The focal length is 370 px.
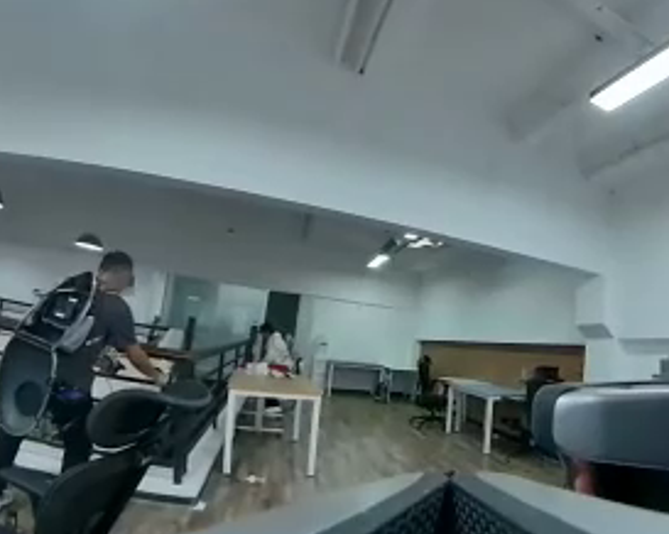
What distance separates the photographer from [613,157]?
282.6 centimetres

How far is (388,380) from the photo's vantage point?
21.432 ft

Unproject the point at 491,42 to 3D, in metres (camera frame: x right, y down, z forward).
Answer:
(1.051, -1.685, 2.324)

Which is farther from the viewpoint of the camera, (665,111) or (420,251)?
(420,251)

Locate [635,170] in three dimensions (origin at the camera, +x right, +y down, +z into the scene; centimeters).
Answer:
(283.9, -102.7, 274.4)

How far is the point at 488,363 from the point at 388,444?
6.994 ft

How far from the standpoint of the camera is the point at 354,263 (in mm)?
6497

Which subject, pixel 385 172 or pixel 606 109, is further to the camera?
pixel 385 172

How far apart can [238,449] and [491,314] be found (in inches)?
156.91

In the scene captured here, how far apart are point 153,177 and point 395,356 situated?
4.980 m

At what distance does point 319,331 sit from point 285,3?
4908 millimetres

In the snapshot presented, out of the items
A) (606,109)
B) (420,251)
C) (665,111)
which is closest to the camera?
(606,109)

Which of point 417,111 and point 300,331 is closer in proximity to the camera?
point 417,111

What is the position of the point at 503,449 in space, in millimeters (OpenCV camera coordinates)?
(2036, 2335, 3958)

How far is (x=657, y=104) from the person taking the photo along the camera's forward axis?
6.771 ft

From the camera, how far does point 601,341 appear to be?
308.9 cm

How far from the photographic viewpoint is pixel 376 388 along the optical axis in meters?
6.873

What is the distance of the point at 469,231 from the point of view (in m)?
2.882

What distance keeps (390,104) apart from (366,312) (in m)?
4.135

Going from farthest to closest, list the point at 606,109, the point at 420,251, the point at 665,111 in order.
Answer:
the point at 420,251 > the point at 665,111 > the point at 606,109

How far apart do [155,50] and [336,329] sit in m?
4.828

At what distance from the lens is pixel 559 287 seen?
12.797ft

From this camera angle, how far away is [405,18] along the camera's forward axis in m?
2.343
